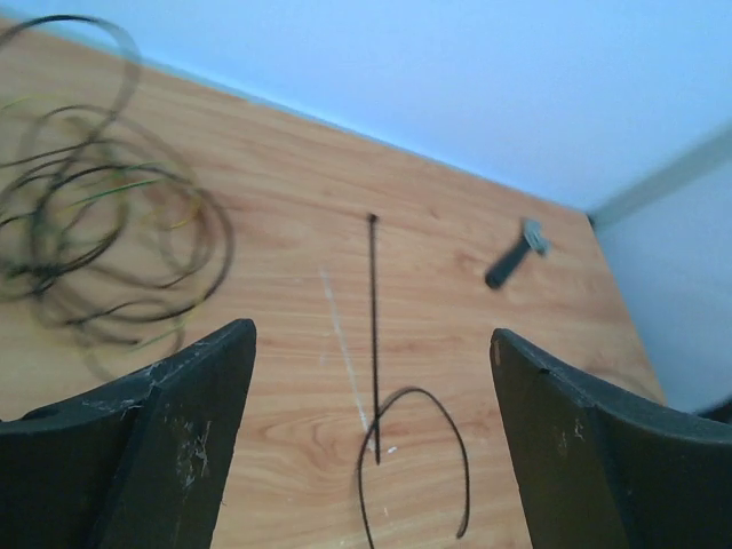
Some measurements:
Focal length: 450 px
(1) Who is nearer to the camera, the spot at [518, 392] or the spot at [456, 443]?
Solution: spot at [518, 392]
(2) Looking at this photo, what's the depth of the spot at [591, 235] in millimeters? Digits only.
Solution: 785
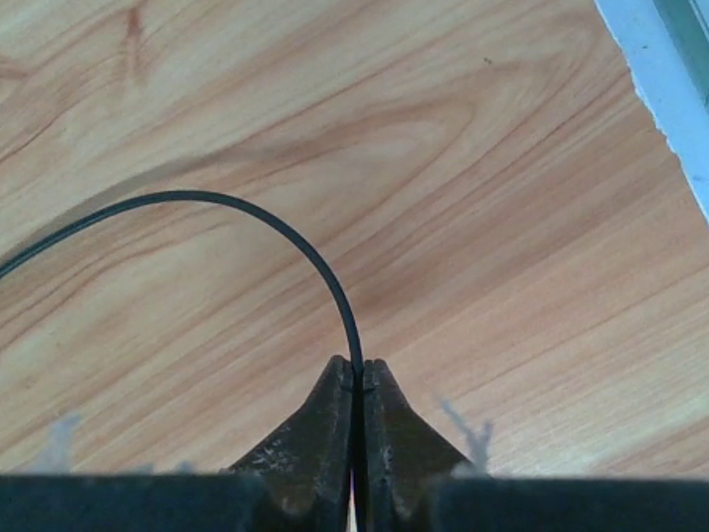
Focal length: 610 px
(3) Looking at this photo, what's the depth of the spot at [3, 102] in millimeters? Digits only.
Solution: 161
